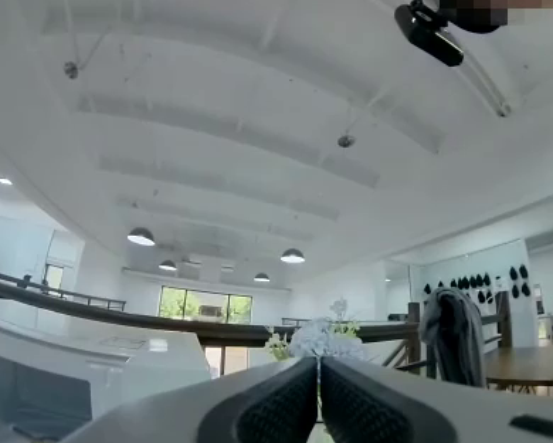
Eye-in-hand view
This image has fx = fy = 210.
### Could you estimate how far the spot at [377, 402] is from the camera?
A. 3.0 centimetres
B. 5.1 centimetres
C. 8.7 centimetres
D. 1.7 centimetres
B

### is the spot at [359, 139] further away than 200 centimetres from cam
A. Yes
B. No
A

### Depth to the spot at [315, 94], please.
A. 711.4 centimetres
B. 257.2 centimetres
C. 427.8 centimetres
B

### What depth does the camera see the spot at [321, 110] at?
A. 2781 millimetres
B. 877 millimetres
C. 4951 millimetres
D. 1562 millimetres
A

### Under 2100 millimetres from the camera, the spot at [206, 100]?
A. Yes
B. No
B

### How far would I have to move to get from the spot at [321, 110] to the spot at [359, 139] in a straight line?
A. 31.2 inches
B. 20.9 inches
A

